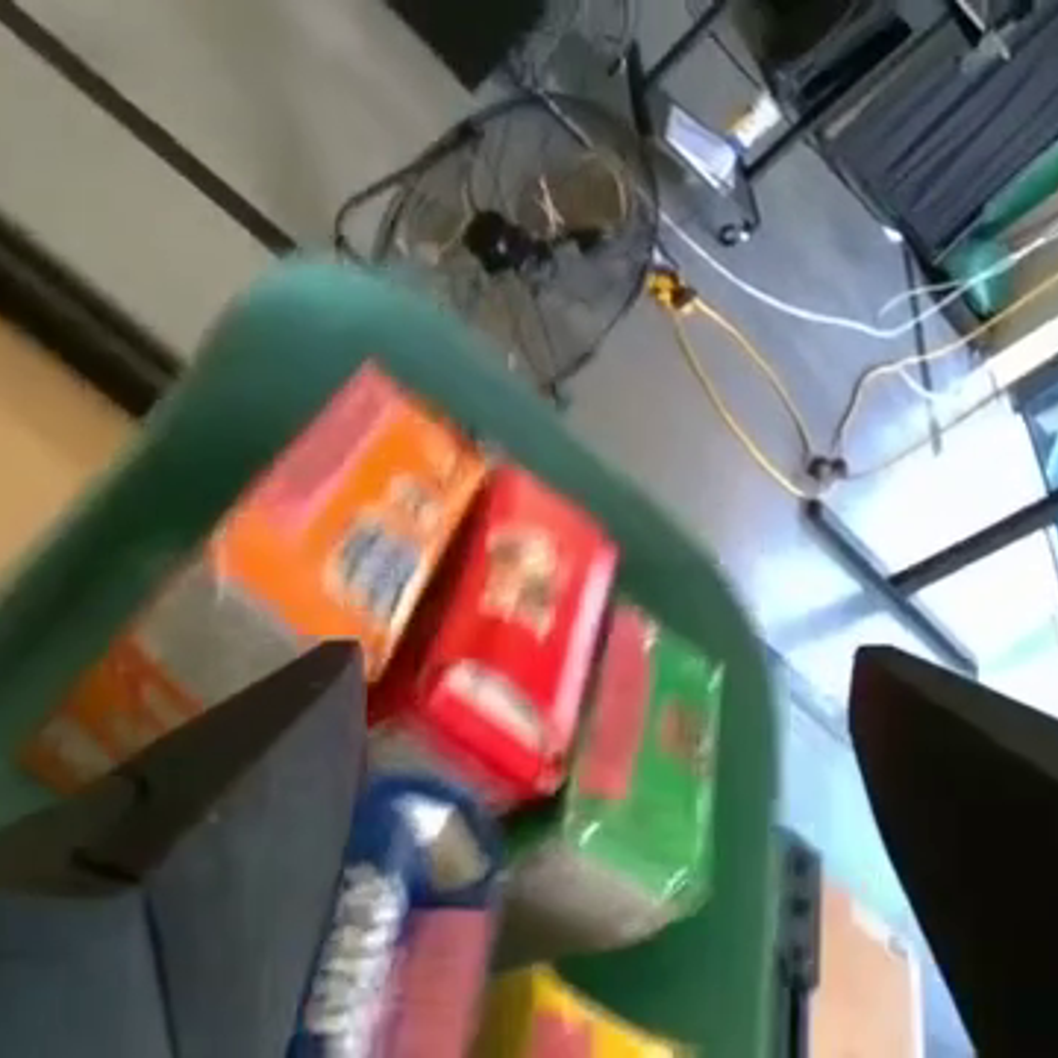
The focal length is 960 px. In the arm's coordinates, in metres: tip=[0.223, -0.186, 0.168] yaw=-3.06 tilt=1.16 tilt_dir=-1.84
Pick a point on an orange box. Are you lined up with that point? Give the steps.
Orange box: at (312, 559)
Going straight down, the gripper lands at: (70, 999)
Offset right in the image ≈ -0.011 m (as if seen from straight overhead; perspective puts the point's pixel right of the landing spot)
Offset up in the image ≈ 0.055 m
Image right, in the arm's axes = (cos(yaw), sin(yaw)) = (cos(-3.06), sin(-3.06)) = (-0.997, -0.082)
Image up, in the arm's axes = (-sin(yaw), cos(yaw)) = (0.082, -0.997)
Move = offset right * image right + offset up * image up = -0.011 * (-0.997, -0.082) + 0.055 * (0.082, -0.997) = (0.015, -0.054) m
New position = tip + move = (0.223, -0.186) + (0.015, -0.054) = (0.238, -0.240) m
Length of the move = sqrt(0.015^2 + (-0.054)^2) = 0.056 m
Lined up (within 0.02 m)? 0.056 >= 0.02, so no
